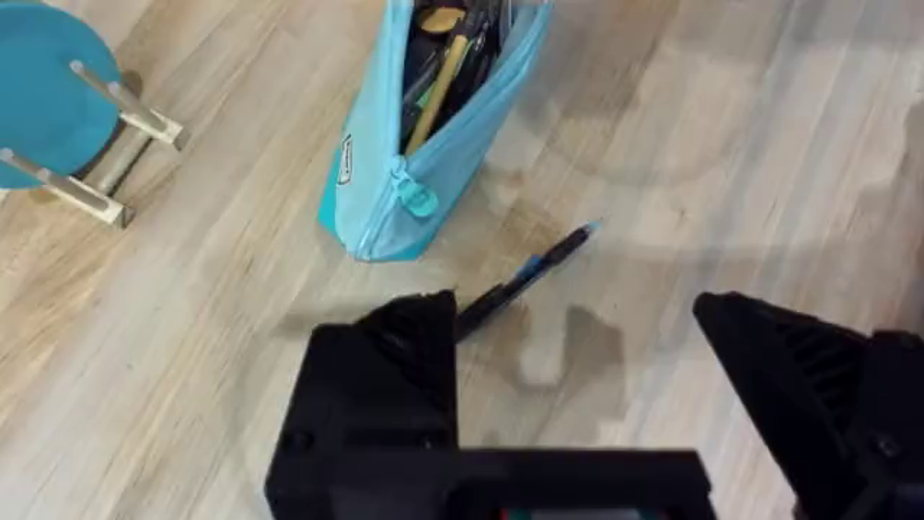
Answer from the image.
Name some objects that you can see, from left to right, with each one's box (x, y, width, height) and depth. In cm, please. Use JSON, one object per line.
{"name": "blue round plate", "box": [0, 1, 120, 188], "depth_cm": 33.1}
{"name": "wooden plate stand", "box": [0, 61, 186, 167], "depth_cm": 34.3}
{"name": "light blue pencil case", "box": [319, 0, 233, 261], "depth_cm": 30.2}
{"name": "black pen", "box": [456, 221, 145, 121], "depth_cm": 37.7}

